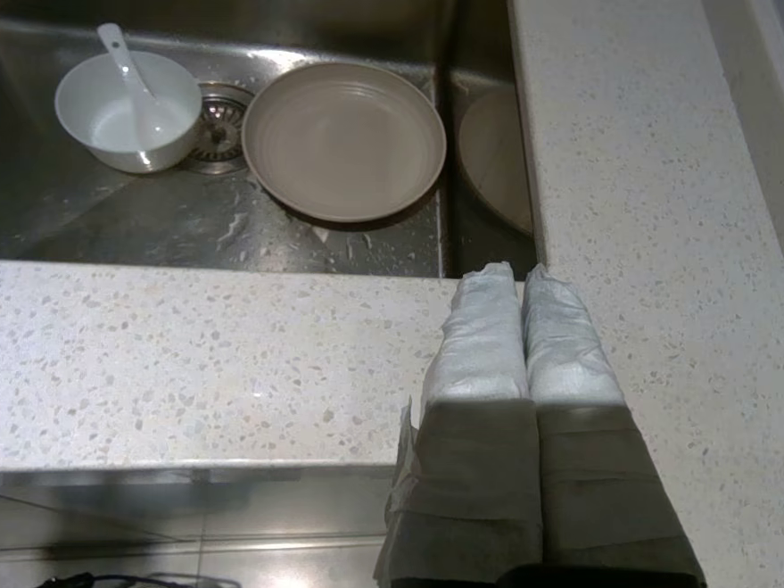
The segment joining the drain at column 218, row 153 and the small round white bowl at column 90, row 99 has a length of 4.6 inches.
Measured across, the cream-beige plate at column 344, row 132 comes to 7.8 inches.
The camera is separated from the drain at column 218, row 153 by 22.5 inches.
